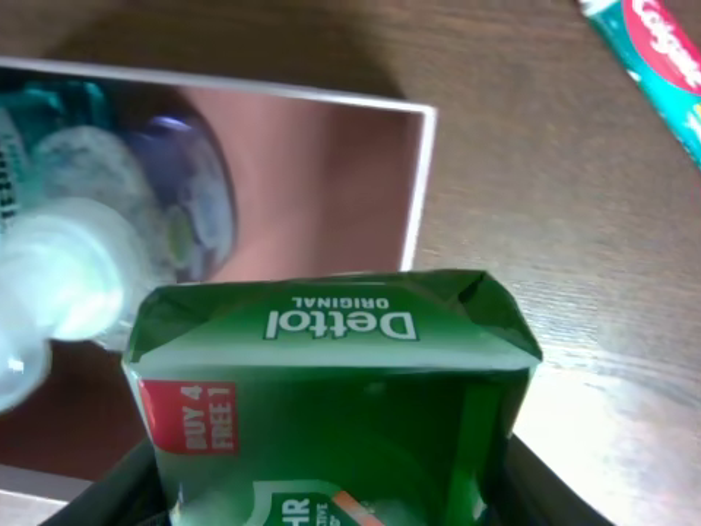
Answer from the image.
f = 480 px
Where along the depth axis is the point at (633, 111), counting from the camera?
23.4 cm
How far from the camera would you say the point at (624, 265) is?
26.0 cm
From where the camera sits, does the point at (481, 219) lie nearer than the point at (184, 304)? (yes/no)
no
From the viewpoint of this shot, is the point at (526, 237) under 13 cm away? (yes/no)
no
